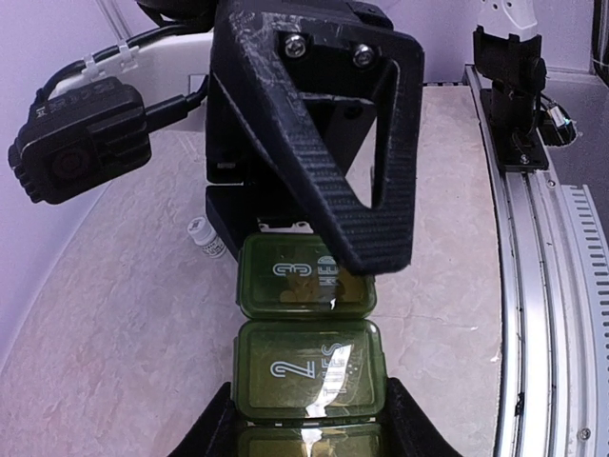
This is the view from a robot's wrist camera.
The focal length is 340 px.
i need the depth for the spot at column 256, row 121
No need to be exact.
81 mm
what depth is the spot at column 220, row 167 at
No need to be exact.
148 mm
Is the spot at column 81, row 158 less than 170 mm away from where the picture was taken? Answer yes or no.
yes
